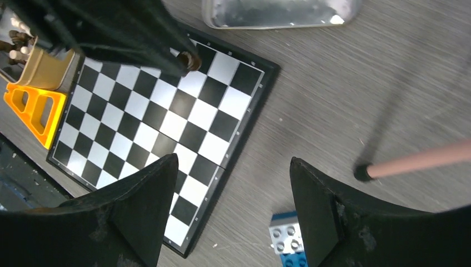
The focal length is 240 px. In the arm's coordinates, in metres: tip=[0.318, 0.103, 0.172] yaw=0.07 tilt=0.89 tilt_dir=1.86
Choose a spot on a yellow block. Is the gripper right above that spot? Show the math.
Yellow block: at (30, 110)
Where the gripper would land: (267, 145)
Error right in the picture ≈ -0.393 m
Error up in the picture ≈ 0.049 m
Picture right, in the arm's axes = (cos(yaw), sin(yaw)) = (cos(0.07), sin(0.07)) = (0.998, 0.070)
Picture up, in the arm's axes = (-sin(yaw), cos(yaw)) = (-0.070, 0.998)
Move = error right × picture right + error up × picture up = -0.393 × (0.998, 0.070) + 0.049 × (-0.070, 0.998) = (-0.396, 0.021) m
Goal = tip + move = (0.318, 0.103) + (-0.396, 0.021) = (-0.078, 0.124) m
Length of the move = √((-0.396)² + 0.021²) = 0.397 m
Lined up (within 0.02 m)? 0.397 ≥ 0.02, so no
